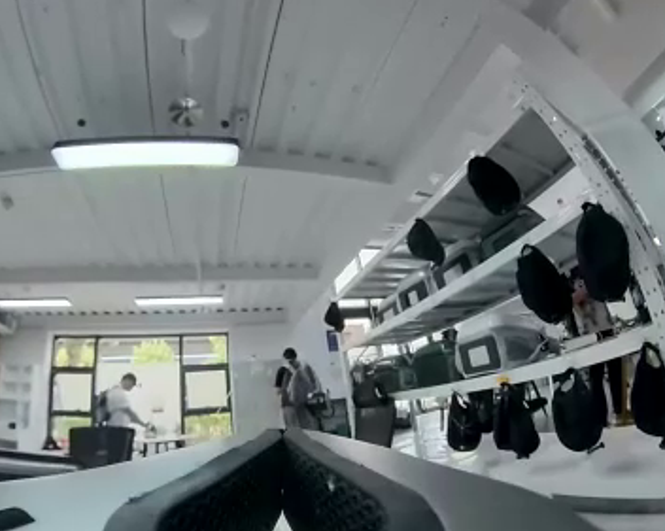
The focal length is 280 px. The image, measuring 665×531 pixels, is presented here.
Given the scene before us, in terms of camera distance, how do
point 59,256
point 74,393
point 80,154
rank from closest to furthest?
1. point 80,154
2. point 59,256
3. point 74,393

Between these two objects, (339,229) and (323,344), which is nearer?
(339,229)

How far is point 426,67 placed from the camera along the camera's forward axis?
2056mm

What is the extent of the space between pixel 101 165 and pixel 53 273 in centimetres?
273.1

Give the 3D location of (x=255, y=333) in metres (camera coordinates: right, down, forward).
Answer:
(-1.537, 1.387, 5.506)

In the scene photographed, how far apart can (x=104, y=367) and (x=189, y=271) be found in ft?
9.030

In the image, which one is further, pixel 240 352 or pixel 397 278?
pixel 240 352

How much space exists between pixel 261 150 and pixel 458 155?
2.786 m

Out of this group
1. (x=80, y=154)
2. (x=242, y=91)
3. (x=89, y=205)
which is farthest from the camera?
(x=89, y=205)

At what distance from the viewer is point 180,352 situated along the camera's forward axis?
4.690m

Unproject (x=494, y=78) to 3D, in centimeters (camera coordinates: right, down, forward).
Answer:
(126.7, -142.1, 190.2)

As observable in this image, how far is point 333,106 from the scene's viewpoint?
224.4cm

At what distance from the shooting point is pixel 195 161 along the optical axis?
5.952 ft

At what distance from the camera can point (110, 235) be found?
9.200 ft

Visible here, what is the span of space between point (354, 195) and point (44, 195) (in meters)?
3.419

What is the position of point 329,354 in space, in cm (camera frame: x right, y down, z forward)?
(-3.1, 200.6, 626.0)

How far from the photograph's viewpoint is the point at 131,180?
7.495 feet

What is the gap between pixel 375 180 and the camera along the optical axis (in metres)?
2.774

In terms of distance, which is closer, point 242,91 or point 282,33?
point 282,33

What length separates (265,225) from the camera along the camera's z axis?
3.460 m

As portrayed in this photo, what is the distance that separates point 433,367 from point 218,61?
2451mm

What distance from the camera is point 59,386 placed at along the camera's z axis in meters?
3.509

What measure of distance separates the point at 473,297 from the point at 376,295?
1208mm
